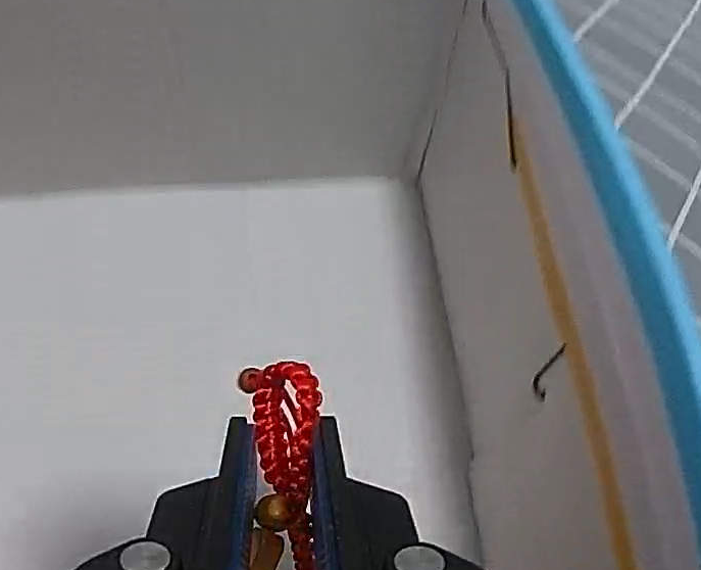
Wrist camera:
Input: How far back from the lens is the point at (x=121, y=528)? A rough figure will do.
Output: I'd say 7 in.
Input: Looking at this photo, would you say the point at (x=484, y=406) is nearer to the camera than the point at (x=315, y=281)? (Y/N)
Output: Y
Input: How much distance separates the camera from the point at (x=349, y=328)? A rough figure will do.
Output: I'd estimate 8 in.
